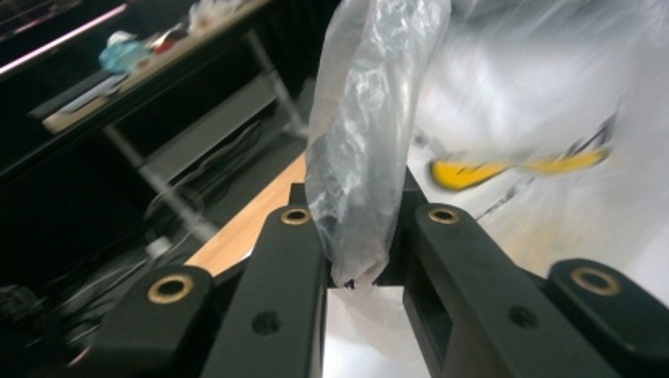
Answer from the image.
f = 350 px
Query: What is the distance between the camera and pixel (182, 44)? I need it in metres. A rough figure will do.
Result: 1.11
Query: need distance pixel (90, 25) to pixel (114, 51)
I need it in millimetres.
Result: 248
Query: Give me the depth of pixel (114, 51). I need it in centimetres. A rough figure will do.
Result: 110
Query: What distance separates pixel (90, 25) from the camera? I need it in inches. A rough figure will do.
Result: 48
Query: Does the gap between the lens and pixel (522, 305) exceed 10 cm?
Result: No
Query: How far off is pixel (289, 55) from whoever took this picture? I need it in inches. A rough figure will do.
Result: 85
